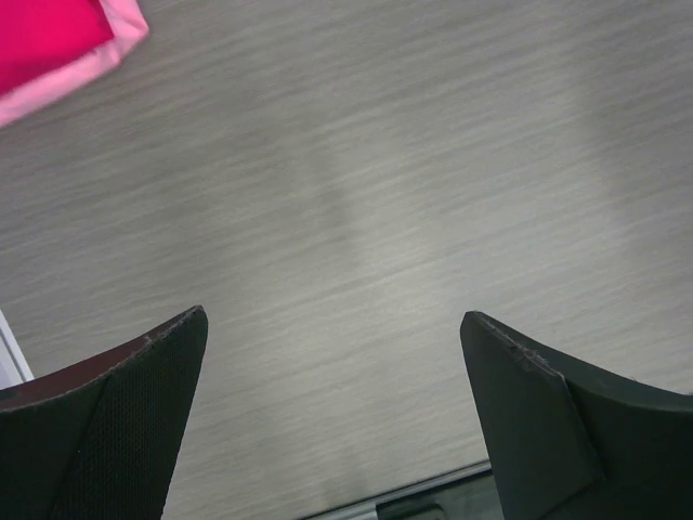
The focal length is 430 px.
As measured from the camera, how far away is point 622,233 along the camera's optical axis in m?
0.419

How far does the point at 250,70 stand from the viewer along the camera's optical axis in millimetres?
380

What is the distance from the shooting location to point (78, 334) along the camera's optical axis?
1.353ft

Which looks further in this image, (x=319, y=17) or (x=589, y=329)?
(x=589, y=329)

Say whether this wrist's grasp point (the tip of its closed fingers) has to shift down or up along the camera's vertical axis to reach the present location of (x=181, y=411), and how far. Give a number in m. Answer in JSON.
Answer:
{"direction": "down", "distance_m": 0.025}

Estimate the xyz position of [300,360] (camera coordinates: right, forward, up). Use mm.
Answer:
(-47, 427, -98)

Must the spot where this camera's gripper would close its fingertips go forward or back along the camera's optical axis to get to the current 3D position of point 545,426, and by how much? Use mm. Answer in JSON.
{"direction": "back", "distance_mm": 59}

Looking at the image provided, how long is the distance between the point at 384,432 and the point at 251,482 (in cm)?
15.1

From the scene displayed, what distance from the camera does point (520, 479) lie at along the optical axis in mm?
102

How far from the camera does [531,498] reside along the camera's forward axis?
0.318ft

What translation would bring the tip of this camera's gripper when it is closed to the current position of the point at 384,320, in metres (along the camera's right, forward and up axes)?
(0.041, 0.275, -0.039)

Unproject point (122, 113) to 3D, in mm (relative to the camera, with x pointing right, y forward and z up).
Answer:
(-204, 382, 135)

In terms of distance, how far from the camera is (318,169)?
397 millimetres

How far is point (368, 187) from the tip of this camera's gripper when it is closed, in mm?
268

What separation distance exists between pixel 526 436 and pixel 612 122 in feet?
1.335

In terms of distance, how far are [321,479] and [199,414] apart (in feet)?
0.477

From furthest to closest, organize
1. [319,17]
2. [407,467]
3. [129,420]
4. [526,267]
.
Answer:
[407,467]
[526,267]
[319,17]
[129,420]

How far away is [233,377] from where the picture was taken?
42.8 cm

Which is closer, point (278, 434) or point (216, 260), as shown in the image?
point (216, 260)

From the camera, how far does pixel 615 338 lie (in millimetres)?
437

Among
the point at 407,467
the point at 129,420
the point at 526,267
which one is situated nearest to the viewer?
the point at 129,420

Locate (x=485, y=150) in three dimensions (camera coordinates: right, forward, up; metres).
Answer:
(0.130, 0.400, 0.106)

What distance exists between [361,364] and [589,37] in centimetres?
37.7

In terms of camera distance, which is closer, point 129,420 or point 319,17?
point 129,420

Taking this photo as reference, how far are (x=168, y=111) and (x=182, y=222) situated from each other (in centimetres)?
10.1

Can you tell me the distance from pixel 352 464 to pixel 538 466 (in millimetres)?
396

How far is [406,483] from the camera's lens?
1.494 feet
